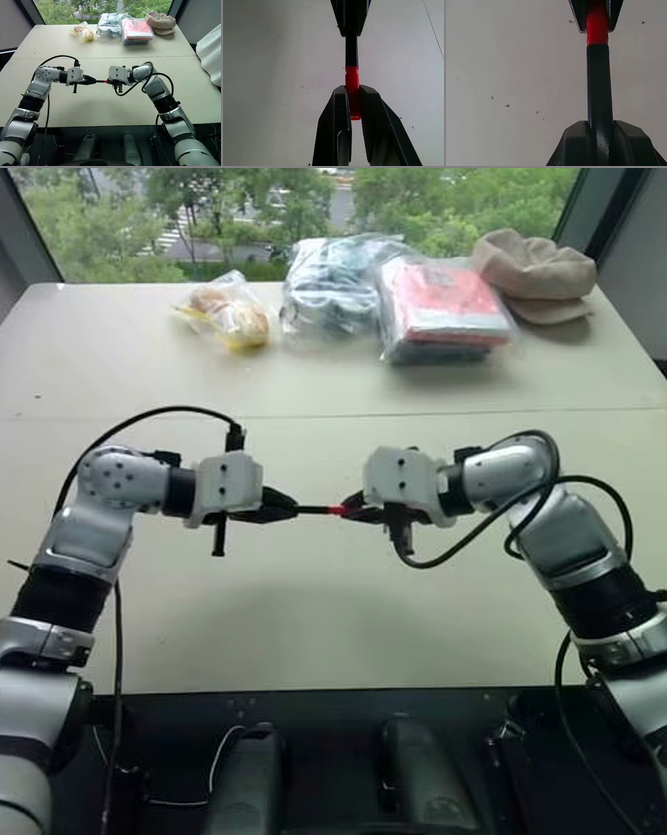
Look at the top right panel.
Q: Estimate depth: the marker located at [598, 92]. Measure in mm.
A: 94 millimeters
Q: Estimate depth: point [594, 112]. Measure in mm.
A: 90 millimeters
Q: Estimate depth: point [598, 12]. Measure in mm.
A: 110 millimeters
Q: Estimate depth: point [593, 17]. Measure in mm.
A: 110 millimeters
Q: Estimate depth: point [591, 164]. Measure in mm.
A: 67 millimeters
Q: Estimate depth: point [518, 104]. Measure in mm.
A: 203 millimeters
